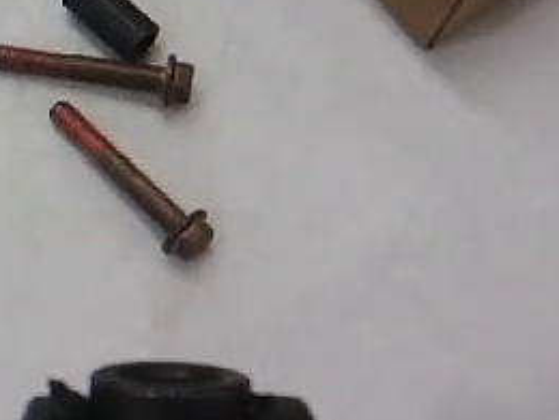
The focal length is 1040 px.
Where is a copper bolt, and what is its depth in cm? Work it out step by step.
Pixel: (185, 229)
Edges: (56, 128), (207, 249)
Size in pixels = √((207 - 56)² + (249 - 128)²) = 193 px
True size ≈ 7.0 cm
Distance from the camera = focal length × true size / size in pixels = 1040 × 7.0 / 193 = 37.7 cm
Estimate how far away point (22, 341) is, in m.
0.347
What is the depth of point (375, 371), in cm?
35.2
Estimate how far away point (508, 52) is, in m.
0.397
